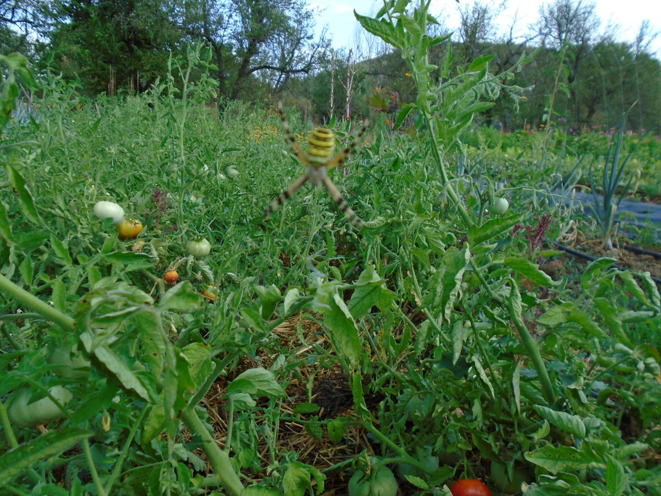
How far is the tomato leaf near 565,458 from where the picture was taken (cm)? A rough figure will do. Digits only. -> 57
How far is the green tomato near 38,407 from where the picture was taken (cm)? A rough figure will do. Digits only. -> 56
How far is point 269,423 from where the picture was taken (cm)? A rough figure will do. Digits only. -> 74
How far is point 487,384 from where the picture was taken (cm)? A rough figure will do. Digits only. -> 67
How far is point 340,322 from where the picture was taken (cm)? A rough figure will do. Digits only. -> 45
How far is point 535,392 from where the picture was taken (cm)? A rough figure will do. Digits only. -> 69
